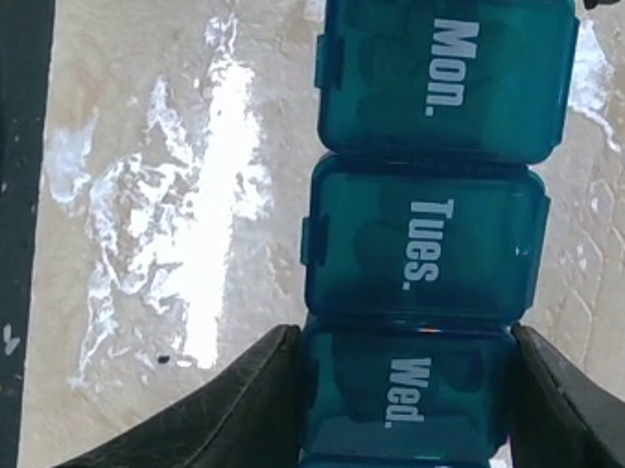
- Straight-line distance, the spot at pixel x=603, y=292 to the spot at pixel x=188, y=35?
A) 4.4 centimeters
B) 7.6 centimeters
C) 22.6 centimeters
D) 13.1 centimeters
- D)
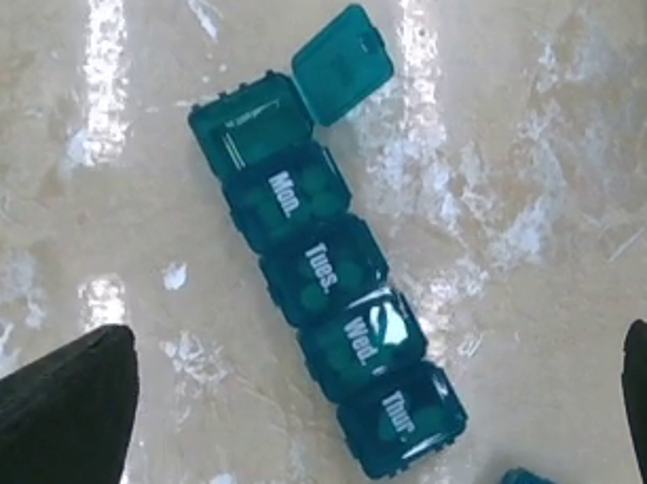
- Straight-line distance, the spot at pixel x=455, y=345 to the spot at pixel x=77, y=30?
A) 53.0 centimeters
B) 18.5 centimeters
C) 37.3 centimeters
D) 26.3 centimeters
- B)
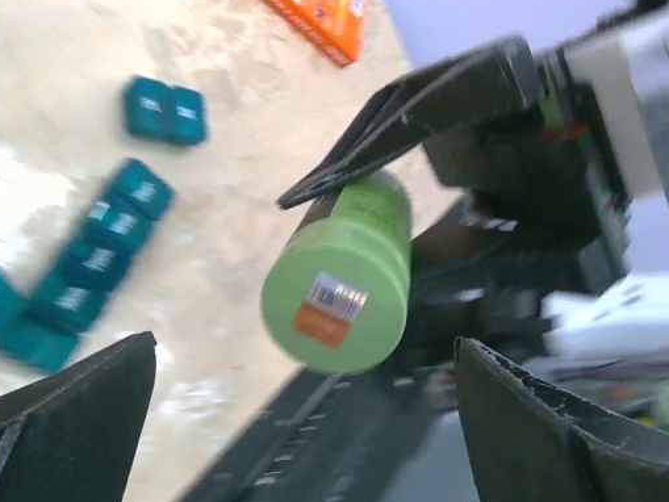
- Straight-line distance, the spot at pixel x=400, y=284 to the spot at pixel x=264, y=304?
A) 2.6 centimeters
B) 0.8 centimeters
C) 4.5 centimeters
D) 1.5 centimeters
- C)
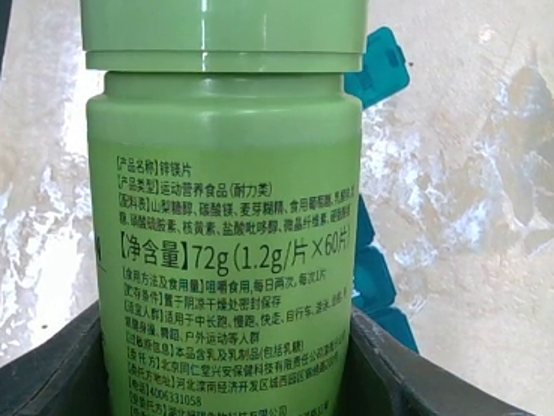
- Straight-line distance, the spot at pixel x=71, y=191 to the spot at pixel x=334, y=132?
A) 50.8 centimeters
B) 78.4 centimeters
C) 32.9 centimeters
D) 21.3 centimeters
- D)
